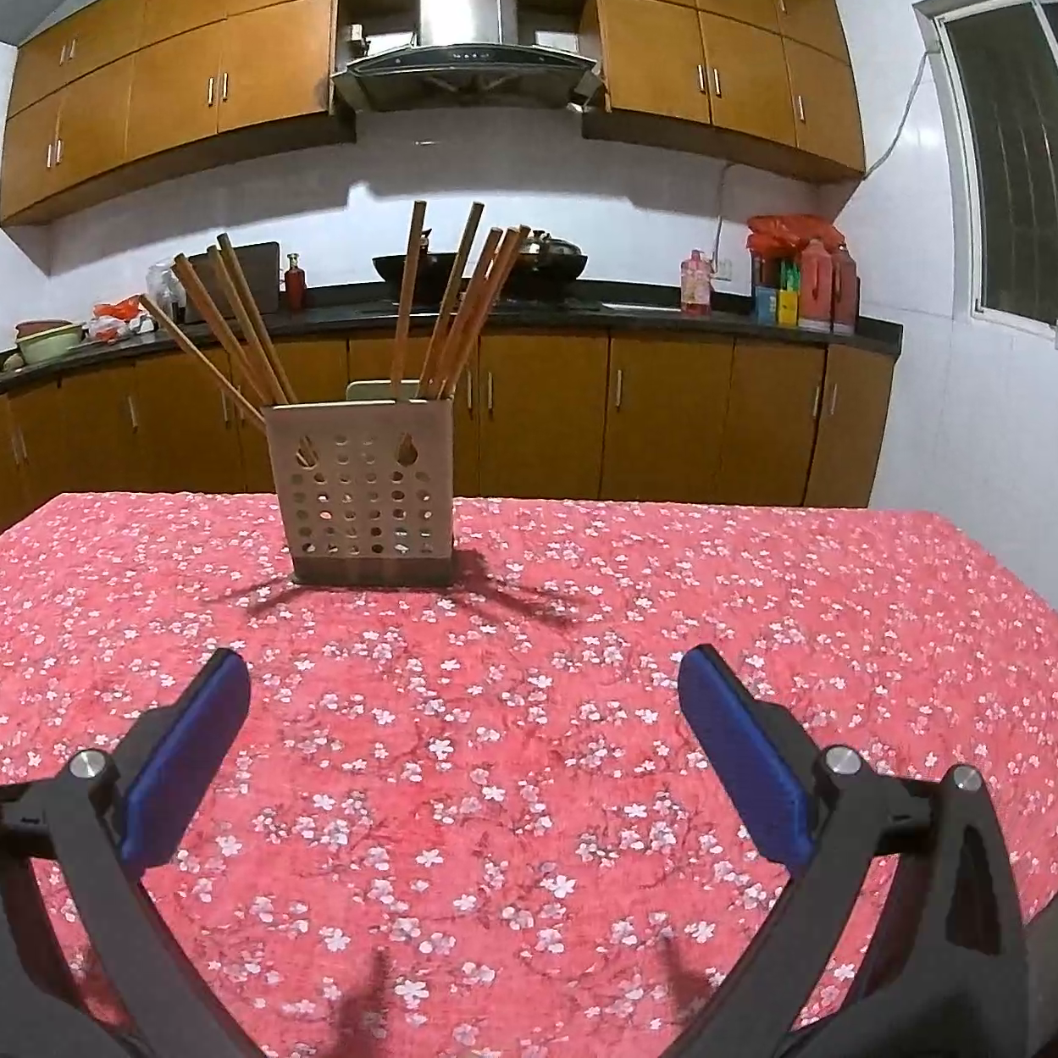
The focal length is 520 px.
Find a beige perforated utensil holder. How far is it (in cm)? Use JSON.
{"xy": [362, 471], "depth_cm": 35.0}
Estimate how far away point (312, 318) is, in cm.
148.0
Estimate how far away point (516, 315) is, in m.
1.373
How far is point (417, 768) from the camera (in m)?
0.234
